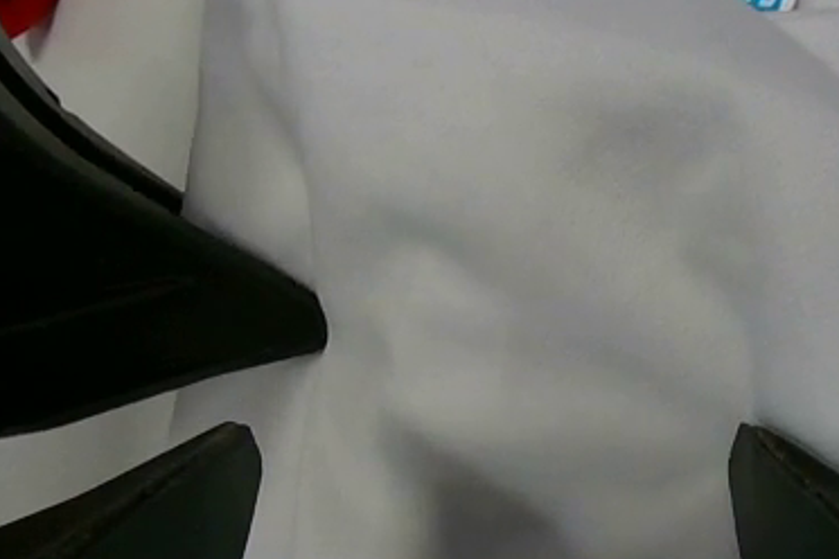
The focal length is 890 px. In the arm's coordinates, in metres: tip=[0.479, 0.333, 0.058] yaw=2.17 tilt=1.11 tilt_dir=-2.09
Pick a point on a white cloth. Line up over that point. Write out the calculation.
White cloth: at (607, 213)
Spot straight below the gripper: (581, 441)
Offset right in the picture ≈ 0.011 m
Offset up in the picture ≈ 0.041 m
Picture right, in the arm's axes = (cos(yaw), sin(yaw)) = (cos(2.17), sin(2.17)) = (-0.564, 0.826)
Picture up, in the arm's axes = (-sin(yaw), cos(yaw)) = (-0.826, -0.564)
Move = offset right * picture right + offset up * picture up = 0.011 * (-0.564, 0.826) + 0.041 * (-0.826, -0.564) = (-0.040, -0.014) m
Target = tip + move = (0.479, 0.333) + (-0.040, -0.014) = (0.439, 0.319) m
Distance to move = sqrt((-0.040)^2 + (-0.014)^2) = 0.042 m
Already lined up (within 0.02 m)? 0.042 >= 0.02, so no
